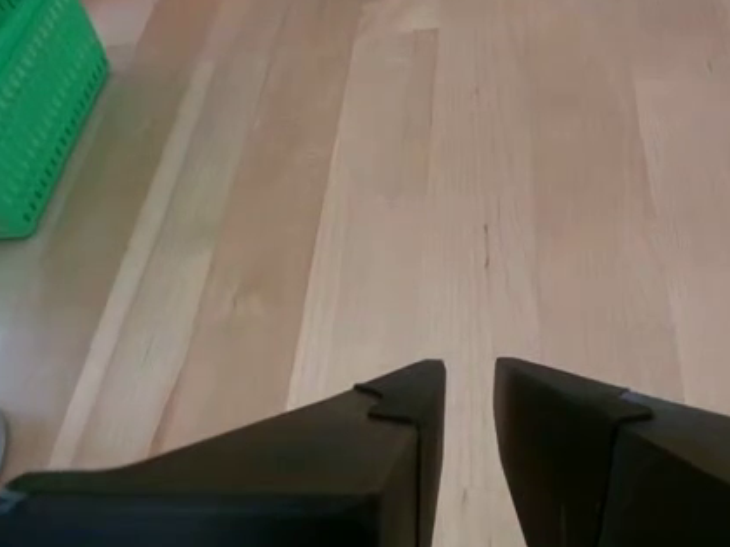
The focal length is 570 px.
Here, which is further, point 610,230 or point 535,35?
point 535,35

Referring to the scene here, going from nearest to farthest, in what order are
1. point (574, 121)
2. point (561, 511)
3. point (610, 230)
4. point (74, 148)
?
1. point (561, 511)
2. point (610, 230)
3. point (574, 121)
4. point (74, 148)

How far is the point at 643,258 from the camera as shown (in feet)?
0.69

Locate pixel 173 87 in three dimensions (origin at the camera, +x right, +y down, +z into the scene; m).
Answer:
(-0.110, -0.107, 0.341)

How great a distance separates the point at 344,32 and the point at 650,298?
23.0 cm

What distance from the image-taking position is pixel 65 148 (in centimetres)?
32.3

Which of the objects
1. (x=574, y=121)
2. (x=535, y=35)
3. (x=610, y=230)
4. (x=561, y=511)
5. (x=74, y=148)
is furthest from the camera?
(x=74, y=148)

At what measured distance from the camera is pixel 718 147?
0.23 m

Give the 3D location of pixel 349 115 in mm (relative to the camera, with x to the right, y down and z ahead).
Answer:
(-7, -81, 294)

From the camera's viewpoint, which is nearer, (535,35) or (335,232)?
(335,232)

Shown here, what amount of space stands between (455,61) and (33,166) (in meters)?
0.22

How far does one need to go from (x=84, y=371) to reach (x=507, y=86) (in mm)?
235

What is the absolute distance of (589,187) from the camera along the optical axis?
0.23 metres

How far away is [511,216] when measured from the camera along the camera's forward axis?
237 mm

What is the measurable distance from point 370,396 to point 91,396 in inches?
8.16

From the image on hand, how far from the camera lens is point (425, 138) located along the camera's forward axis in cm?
27.3

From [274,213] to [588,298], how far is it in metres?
0.15

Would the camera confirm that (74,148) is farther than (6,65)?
Yes

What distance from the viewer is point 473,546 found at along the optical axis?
17.5 centimetres

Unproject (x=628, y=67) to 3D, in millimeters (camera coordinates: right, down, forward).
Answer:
(128, -100, 265)

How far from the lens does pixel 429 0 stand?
0.33 metres

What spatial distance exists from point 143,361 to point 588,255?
0.19 meters

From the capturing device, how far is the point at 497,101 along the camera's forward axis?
27.4cm
